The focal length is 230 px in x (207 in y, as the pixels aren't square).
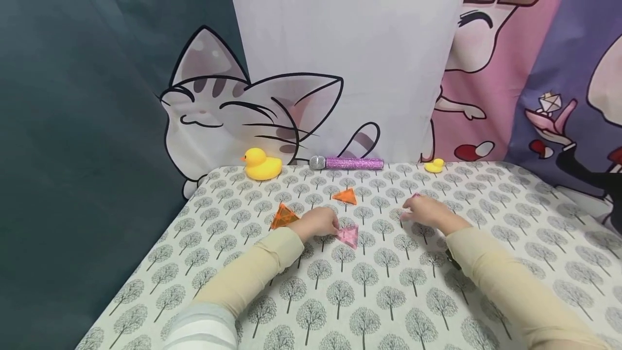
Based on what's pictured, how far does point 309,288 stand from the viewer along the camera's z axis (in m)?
0.415

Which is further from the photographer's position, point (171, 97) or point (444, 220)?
point (171, 97)

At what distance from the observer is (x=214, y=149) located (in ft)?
2.485

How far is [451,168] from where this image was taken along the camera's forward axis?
2.367ft

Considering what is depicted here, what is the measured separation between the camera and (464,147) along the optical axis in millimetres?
726

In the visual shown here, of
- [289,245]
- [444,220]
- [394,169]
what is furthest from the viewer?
[394,169]

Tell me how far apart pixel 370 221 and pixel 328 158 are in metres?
0.277

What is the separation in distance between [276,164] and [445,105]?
0.531m

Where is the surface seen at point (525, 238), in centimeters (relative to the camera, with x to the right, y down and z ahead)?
(45.9, 15.0, 48.6)

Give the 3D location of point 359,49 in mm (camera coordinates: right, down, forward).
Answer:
(117, -347, 561)

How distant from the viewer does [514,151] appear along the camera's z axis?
674 mm

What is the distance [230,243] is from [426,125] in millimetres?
638

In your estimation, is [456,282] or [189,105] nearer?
[456,282]

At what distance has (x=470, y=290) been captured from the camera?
1.304 ft

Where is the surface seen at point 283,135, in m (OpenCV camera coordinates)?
(-0.091, -0.143, 0.725)

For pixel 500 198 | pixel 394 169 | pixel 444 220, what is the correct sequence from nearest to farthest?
1. pixel 444 220
2. pixel 500 198
3. pixel 394 169

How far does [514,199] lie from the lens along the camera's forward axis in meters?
0.589

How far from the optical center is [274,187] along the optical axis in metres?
0.688

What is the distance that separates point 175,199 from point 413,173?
69.2 centimetres

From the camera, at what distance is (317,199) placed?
2.073ft

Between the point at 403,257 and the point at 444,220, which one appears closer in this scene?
the point at 444,220

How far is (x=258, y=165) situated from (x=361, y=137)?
1.119 feet

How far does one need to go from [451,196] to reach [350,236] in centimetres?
31.5
